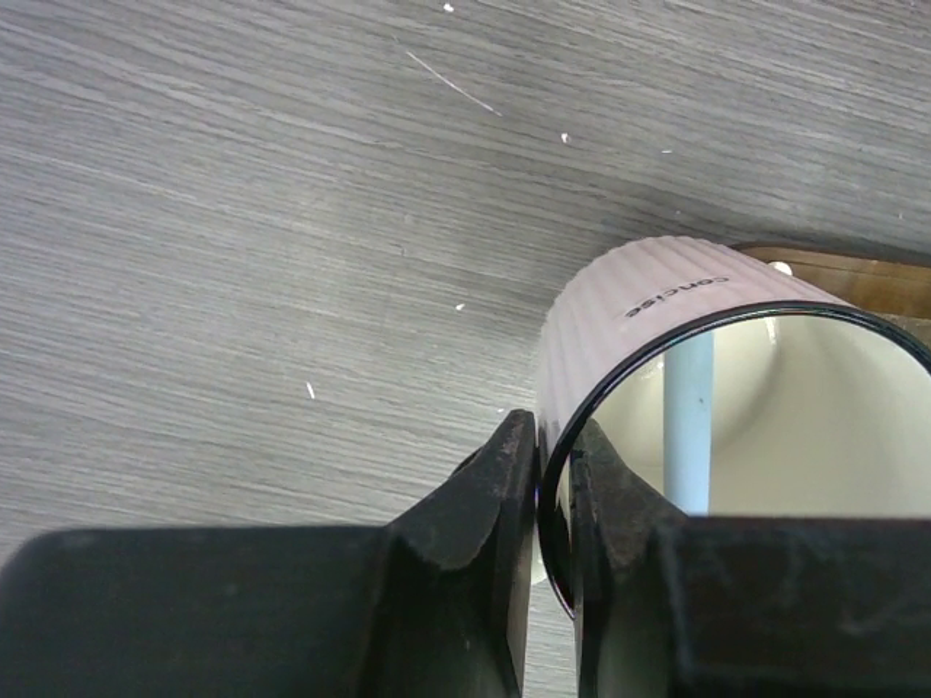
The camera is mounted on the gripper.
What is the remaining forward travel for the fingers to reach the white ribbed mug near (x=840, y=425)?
1.2 centimetres
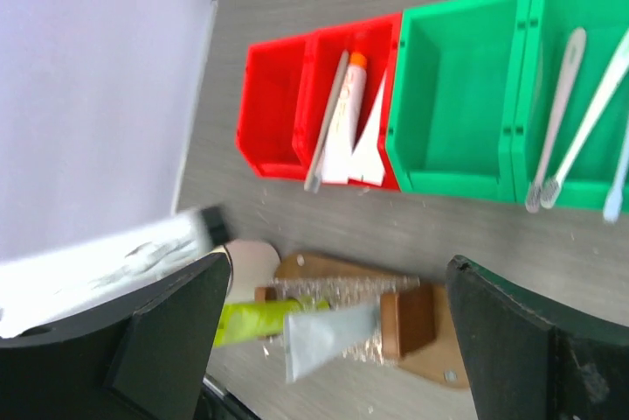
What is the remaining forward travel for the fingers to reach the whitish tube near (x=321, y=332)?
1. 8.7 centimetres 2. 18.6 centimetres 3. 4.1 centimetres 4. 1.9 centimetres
3
